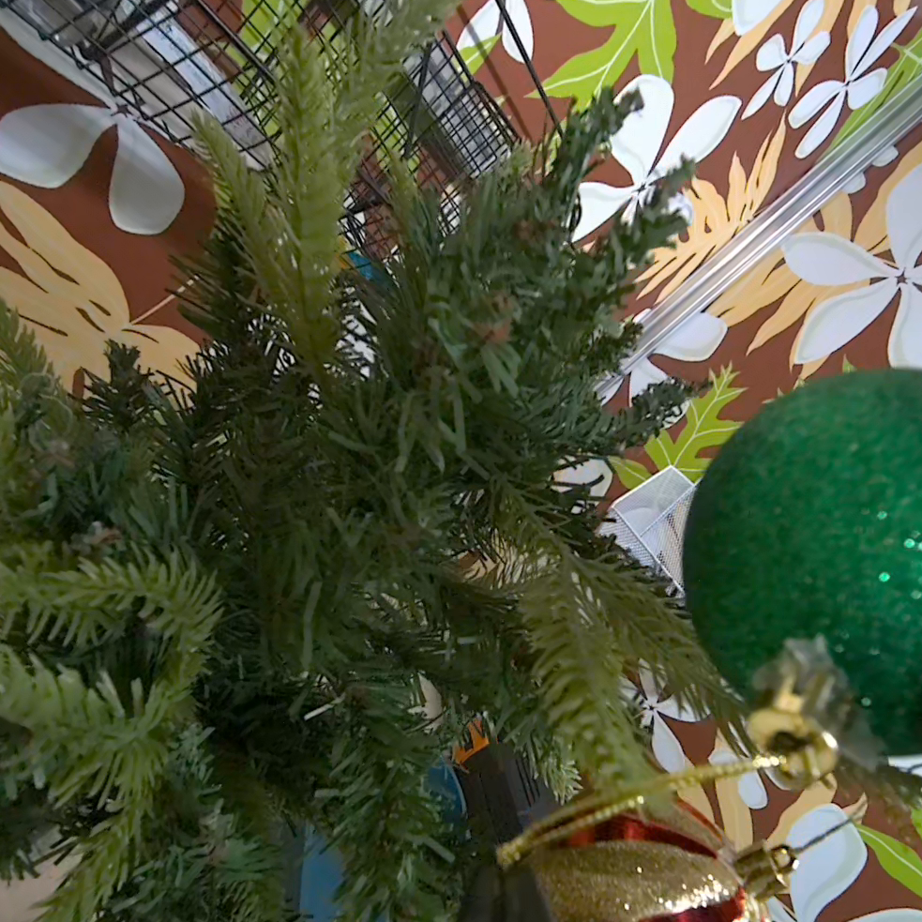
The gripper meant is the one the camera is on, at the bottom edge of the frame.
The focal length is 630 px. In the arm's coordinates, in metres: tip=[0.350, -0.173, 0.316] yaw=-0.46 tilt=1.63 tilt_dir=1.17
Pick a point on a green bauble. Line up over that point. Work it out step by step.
Green bauble: at (895, 522)
Going straight down, the gripper lands at: (501, 906)
Gap right in the image ~ -0.008 m, ignoring height (the point only appears right of the landing spot because of the viewpoint)
Gap up in the image ~ 0.006 m
Image right, in the arm's axes = (cos(yaw), sin(yaw)) = (cos(-0.46), sin(-0.46)) = (0.896, -0.444)
Image up, in the arm's axes = (-sin(yaw), cos(yaw)) = (0.444, 0.896)
Move = gap right * image right + gap up * image up = -0.008 * (0.896, -0.444) + 0.006 * (0.444, 0.896) = (-0.005, 0.009) m
Target = tip + move = (0.350, -0.173) + (-0.005, 0.009) = (0.345, -0.164) m
Length of the move = sqrt((-0.005)**2 + 0.009**2) = 0.010 m
Lined up before moving (within 0.02 m)? 0.010 < 0.02, so yes
